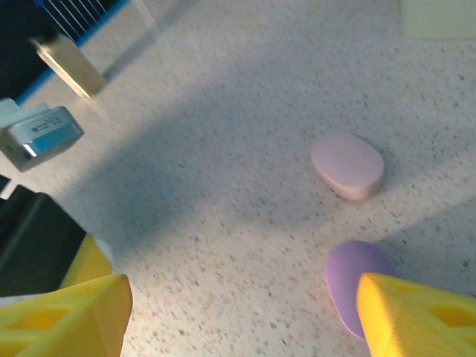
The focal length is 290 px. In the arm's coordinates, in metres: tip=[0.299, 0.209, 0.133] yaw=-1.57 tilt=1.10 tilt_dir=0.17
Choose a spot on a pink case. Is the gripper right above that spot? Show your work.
Pink case: at (349, 165)
Spot straight below the gripper: (304, 338)
Error right in the image: about 0.052 m
Error up in the image: about 0.108 m
Image right, in the arm's axes = (cos(yaw), sin(yaw)) = (cos(-1.57), sin(-1.57)) = (0.001, -1.000)
Image up, in the arm's axes = (-sin(yaw), cos(yaw)) = (1.000, 0.001)
Move = error right * image right + error up * image up = 0.052 * (0.001, -1.000) + 0.108 * (1.000, 0.001) = (0.108, -0.052) m
Target = tip + move = (0.299, 0.209) + (0.108, -0.052) = (0.407, 0.157) m
Length of the move = sqrt(0.108^2 + (-0.052)^2) = 0.120 m
Lined up (within 0.02 m)? 0.120 >= 0.02, so no
